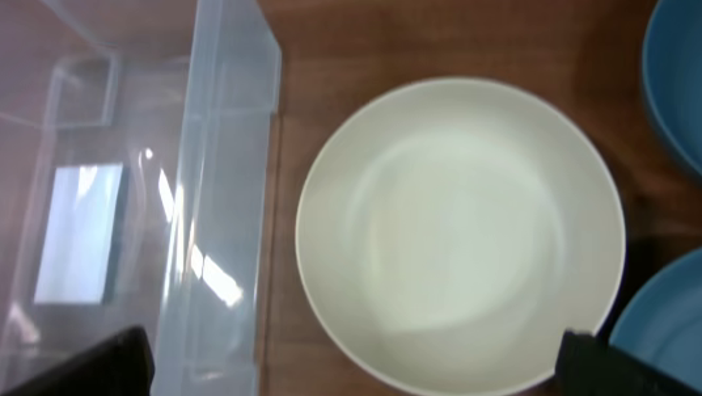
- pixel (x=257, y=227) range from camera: 33.5cm.
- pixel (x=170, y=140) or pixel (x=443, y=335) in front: Pixel (x=443, y=335).
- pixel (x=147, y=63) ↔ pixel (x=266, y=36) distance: 14.8cm.
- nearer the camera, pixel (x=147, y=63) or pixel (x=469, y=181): Pixel (x=469, y=181).
